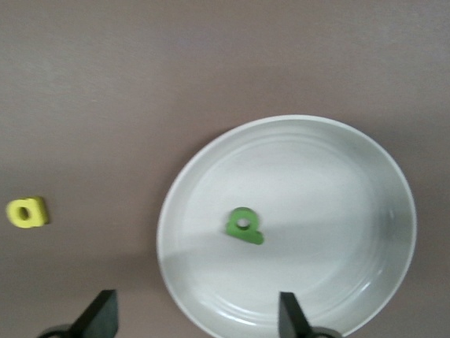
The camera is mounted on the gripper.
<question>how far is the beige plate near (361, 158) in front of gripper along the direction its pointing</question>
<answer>7.1 centimetres ahead.</answer>
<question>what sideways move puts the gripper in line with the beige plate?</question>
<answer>Around 11.7 centimetres right.</answer>
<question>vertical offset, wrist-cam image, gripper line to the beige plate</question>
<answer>7.6 centimetres up relative to the gripper axis.</answer>
